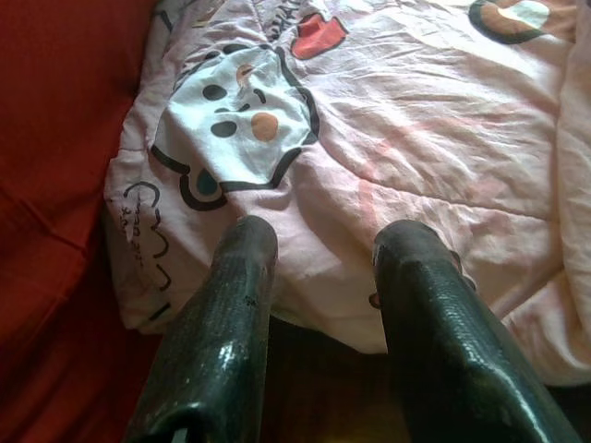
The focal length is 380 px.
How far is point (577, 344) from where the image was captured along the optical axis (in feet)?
0.681

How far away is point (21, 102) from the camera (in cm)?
27.7

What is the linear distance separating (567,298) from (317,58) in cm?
28.9

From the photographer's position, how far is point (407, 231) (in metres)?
0.089

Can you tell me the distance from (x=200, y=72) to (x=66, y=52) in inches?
4.70

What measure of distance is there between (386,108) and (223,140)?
5.60 inches

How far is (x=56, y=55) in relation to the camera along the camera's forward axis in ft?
0.985

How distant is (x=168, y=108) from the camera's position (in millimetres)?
354

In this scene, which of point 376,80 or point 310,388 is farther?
point 310,388

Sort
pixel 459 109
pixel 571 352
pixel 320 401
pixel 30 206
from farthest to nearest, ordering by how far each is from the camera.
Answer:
pixel 320 401, pixel 30 206, pixel 459 109, pixel 571 352

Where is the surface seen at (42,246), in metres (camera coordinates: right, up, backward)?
(-0.243, -0.024, -0.355)

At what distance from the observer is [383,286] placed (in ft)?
0.300

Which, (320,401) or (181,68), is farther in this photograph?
(320,401)

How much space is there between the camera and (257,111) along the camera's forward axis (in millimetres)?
340

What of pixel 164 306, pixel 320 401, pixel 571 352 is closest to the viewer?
pixel 571 352

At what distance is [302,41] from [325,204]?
7.73 inches

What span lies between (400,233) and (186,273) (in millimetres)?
307

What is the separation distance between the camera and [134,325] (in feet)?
1.571

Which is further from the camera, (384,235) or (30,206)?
(30,206)

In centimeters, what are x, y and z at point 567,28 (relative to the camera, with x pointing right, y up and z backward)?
(21.9, 15.6, -29.9)

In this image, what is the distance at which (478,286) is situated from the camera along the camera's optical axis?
0.809ft

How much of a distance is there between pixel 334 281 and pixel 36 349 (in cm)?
31.5

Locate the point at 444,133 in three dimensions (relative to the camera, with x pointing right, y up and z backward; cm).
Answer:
(11.2, 6.7, -28.2)
